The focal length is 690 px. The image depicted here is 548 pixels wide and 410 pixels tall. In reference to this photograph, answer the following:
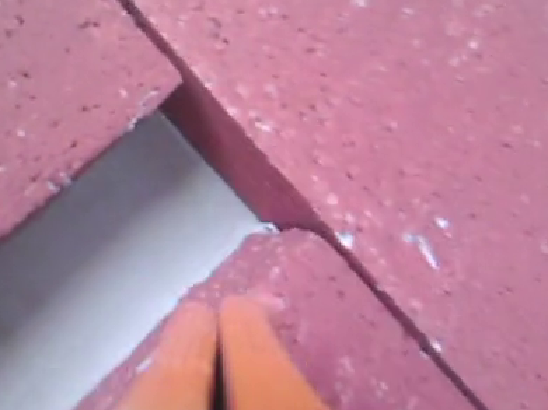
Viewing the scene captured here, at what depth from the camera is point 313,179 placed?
172 mm

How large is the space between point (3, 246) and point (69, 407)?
50mm

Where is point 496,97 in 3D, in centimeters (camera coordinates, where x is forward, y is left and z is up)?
(19.1, -6.0, 2.9)

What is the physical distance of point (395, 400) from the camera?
18.1 cm

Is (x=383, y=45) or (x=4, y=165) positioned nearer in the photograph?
(x=4, y=165)

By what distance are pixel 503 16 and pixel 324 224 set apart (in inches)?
3.05

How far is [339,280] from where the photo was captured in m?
0.18

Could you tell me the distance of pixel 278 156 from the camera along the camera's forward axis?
0.17 meters

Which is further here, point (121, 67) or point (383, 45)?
point (383, 45)

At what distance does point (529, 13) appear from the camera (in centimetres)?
19.5

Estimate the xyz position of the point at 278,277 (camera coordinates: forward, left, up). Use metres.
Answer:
(0.170, -0.001, -0.018)

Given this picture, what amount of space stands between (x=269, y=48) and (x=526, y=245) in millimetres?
88

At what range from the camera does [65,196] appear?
0.652 feet

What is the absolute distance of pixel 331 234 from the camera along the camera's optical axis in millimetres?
176

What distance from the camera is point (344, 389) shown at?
6.94 inches

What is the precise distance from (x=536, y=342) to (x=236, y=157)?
9.5 centimetres

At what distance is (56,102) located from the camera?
0.484 ft

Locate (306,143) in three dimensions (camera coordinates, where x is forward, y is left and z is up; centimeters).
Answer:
(17.2, -0.8, 1.5)

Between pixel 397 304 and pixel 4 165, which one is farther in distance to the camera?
pixel 397 304

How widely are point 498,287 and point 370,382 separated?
0.04 metres
